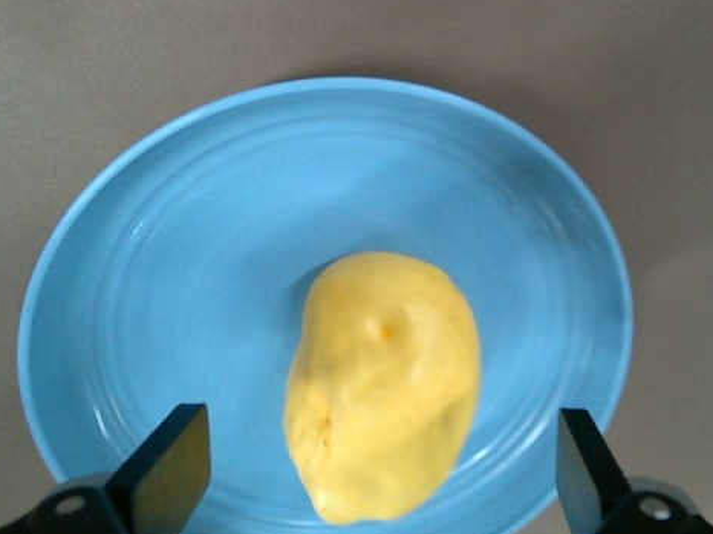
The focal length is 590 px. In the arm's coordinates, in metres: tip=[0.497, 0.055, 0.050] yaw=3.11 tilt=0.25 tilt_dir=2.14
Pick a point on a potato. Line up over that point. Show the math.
Potato: pixel (381, 387)
Where the gripper would land: (384, 391)
Error right in the image ≈ -0.001 m
Error up in the image ≈ 0.001 m
Image right, in the arm's axes = (cos(yaw), sin(yaw)) = (cos(3.11), sin(3.11)) = (-1.000, 0.032)
Image up, in the arm's axes = (-sin(yaw), cos(yaw)) = (-0.032, -1.000)
Move = error right × image right + error up × image up = -0.001 × (-1.000, 0.032) + 0.001 × (-0.032, -1.000) = (0.001, -0.001) m
Target = tip + move = (0.497, 0.055) + (0.001, -0.001) = (0.498, 0.054) m
Distance to move = √(0.001² + (-0.001)²) = 0.001 m
Lined up before the move (within 0.02 m)? 0.001 < 0.02, so yes
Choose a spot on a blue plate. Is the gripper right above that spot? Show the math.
Blue plate: pixel (166, 279)
Where the gripper would land: (384, 391)
Error right in the image ≈ -0.069 m
Error up in the image ≈ 0.025 m
Image right, in the arm's axes = (cos(yaw), sin(yaw)) = (cos(3.11), sin(3.11)) = (-1.000, 0.032)
Image up, in the arm's axes = (-sin(yaw), cos(yaw)) = (-0.032, -1.000)
Move = error right × image right + error up × image up = -0.069 × (-1.000, 0.032) + 0.025 × (-0.032, -1.000) = (0.068, -0.027) m
Target = tip + move = (0.497, 0.055) + (0.068, -0.027) = (0.565, 0.028) m
Distance to move = √(0.068² + (-0.027)²) = 0.073 m
Lined up (within 0.02 m)? 0.073 ≥ 0.02, so no
